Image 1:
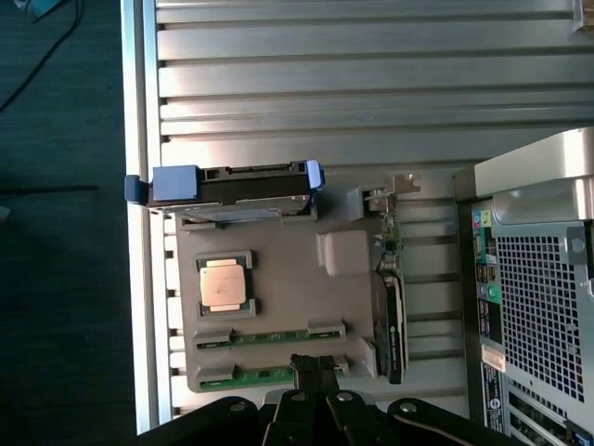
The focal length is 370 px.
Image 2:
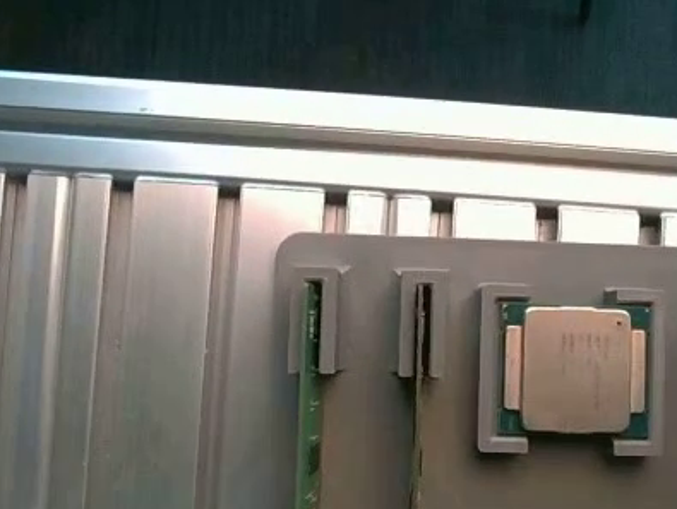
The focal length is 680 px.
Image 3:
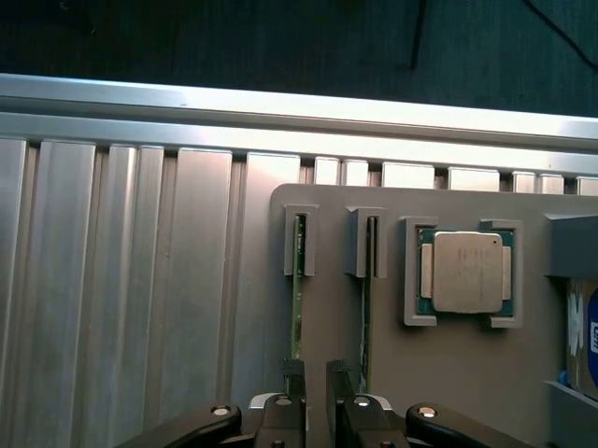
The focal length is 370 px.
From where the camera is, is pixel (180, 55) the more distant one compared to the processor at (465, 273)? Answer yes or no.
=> Yes
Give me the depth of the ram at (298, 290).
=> 19.0 centimeters
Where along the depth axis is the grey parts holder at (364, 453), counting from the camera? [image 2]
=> 23.7 centimeters
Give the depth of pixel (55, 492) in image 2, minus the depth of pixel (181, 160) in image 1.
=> -13.0 centimeters
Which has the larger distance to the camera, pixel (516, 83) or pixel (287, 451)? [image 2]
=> Pixel (516, 83)
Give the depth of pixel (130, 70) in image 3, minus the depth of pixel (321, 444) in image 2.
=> 80.4 centimeters
